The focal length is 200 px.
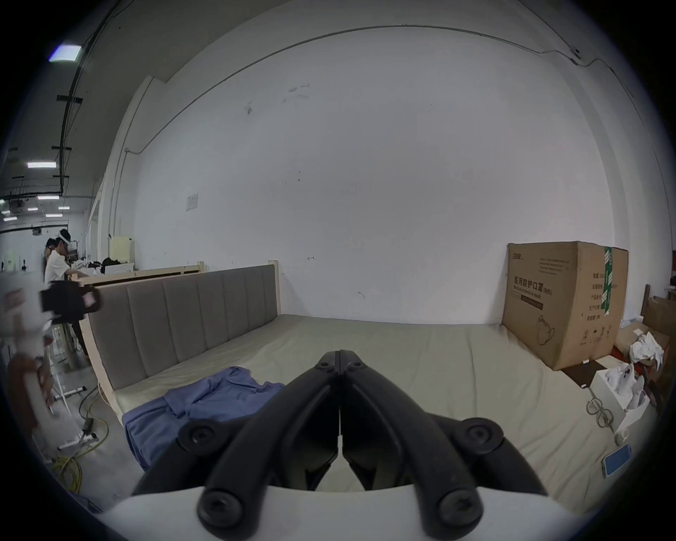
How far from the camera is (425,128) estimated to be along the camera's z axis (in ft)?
3.23

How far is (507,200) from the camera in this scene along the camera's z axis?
0.88 metres

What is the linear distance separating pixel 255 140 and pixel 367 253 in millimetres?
1332

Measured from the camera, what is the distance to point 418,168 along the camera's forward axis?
103.9cm

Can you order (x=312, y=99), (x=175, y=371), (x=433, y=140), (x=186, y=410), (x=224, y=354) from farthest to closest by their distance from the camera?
(x=312, y=99)
(x=433, y=140)
(x=224, y=354)
(x=175, y=371)
(x=186, y=410)

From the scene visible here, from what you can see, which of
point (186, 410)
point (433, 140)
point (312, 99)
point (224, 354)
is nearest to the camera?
point (186, 410)

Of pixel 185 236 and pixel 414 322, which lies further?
pixel 185 236

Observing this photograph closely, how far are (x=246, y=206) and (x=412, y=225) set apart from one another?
122.8 centimetres

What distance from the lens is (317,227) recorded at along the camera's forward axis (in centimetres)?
126.8

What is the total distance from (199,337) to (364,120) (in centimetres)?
157.7

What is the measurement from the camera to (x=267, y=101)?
130.6 cm

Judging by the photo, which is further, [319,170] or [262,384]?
[319,170]

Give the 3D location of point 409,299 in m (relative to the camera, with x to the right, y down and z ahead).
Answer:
(0.430, 0.171, 1.137)

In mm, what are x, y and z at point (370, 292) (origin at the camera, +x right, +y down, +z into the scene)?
(199, 130, 1205)

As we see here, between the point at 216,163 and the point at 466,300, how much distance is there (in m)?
2.35

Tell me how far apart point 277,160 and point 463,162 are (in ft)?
4.23

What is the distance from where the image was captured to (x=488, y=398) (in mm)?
405

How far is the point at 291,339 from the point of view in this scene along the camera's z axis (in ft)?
3.08

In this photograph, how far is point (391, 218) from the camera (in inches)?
44.24

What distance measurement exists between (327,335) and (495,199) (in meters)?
1.27

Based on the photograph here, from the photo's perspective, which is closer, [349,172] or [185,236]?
[349,172]

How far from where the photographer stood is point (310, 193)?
1.26m

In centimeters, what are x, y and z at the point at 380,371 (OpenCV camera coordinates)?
(15.2, 36.0, 64.9)
